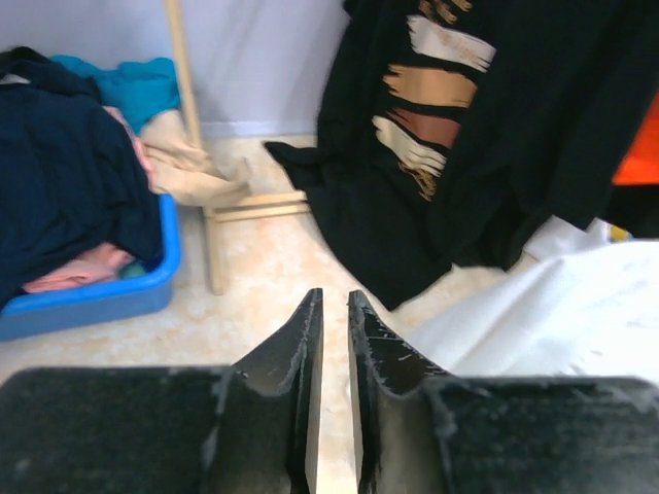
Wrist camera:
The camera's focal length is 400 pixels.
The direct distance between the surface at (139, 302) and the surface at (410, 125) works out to 17.3 in.
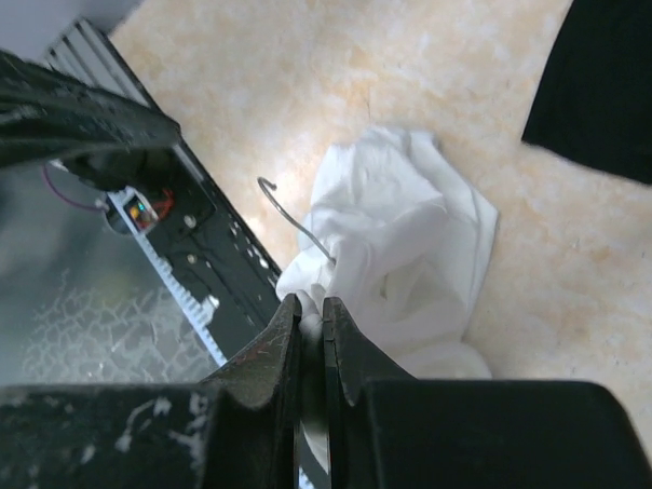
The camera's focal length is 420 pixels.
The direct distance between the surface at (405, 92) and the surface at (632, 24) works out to 9.1 in.
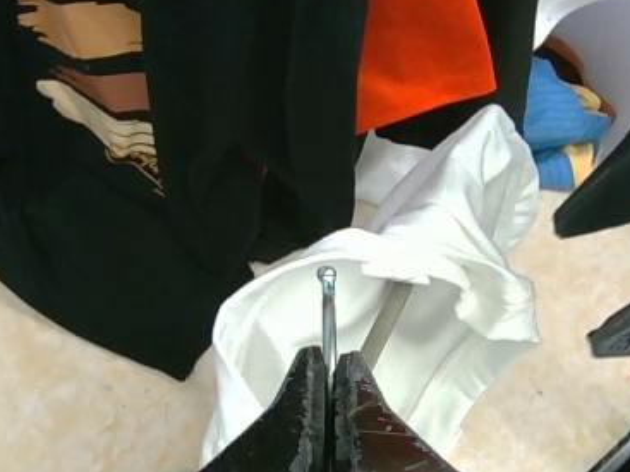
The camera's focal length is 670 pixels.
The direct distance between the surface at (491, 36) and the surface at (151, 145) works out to 11.9 in.
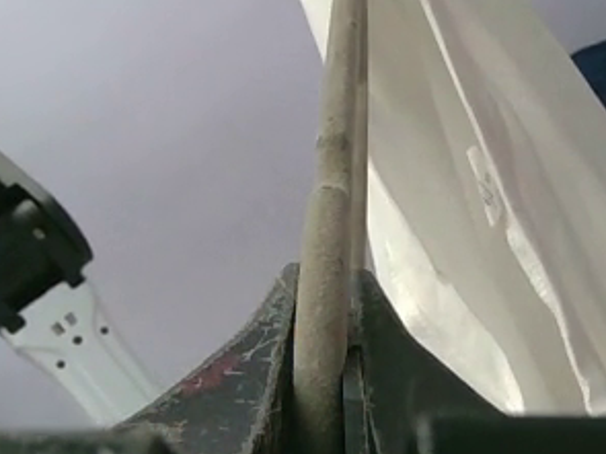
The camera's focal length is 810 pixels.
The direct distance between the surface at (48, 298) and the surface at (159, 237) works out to 12.1 in.
